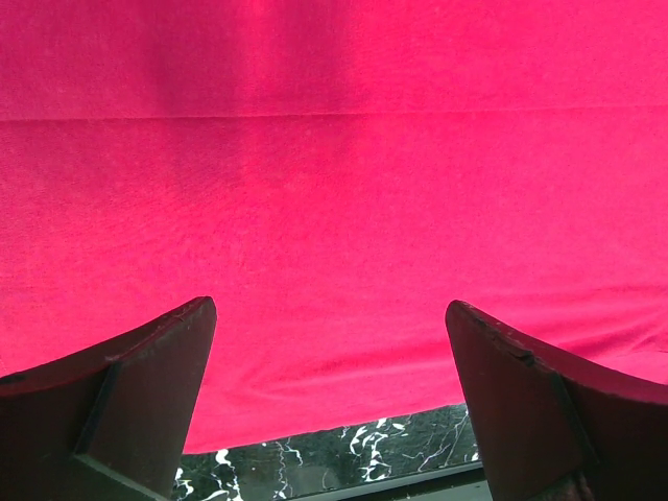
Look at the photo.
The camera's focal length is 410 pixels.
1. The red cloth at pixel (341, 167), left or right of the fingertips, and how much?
0.004 m right
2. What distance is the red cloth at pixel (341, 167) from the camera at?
0.199 m
